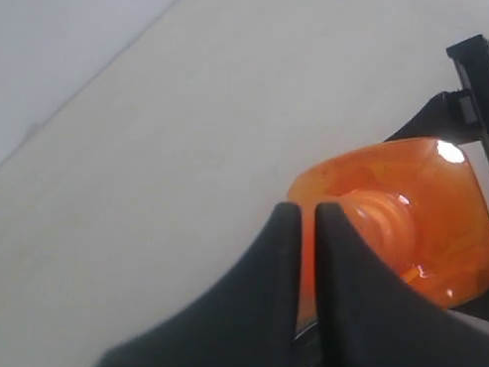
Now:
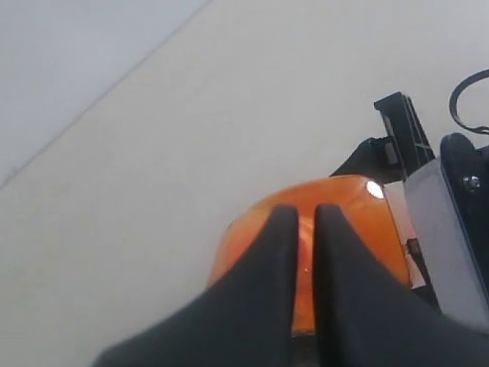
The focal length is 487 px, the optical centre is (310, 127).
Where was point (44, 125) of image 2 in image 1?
[60, 78]
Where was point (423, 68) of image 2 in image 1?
[479, 15]
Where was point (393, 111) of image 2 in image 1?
[471, 59]
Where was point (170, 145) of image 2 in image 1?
[196, 101]
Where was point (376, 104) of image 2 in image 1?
[449, 50]
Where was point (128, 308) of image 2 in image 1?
[156, 276]
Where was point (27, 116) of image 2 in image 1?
[41, 68]
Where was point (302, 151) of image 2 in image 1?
[341, 108]
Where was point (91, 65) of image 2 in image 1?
[109, 12]
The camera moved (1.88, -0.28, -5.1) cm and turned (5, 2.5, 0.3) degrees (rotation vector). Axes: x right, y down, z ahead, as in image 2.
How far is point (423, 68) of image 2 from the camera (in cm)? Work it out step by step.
Match in image 1: (479, 15)
Lens distortion: small
Without the rotation = (479, 15) rotated by (-5, -2.5, -0.3) degrees = (453, 59)
Parallax in x = 453 - 423 = 30 px
Pixels from centre = 453 - 310 = 143 px
Depth = (focal length * move right - pixels from centre * move ahead) / parallax = (487 * 1.88 - 143 * (-5.1)) / 30 = (915.56 - (-729.3)) / 30 = 1644.86 / 30 = 54.8 cm
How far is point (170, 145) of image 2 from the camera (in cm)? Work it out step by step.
Match in image 1: (196, 101)
Lens distortion: small
Without the rotation = (196, 101) rotated by (-5, -2.5, -0.3) degrees = (173, 144)
Parallax in x = 173 - 170 = 3 px, too small to triangulate
Depth by eye: about 53.0 cm
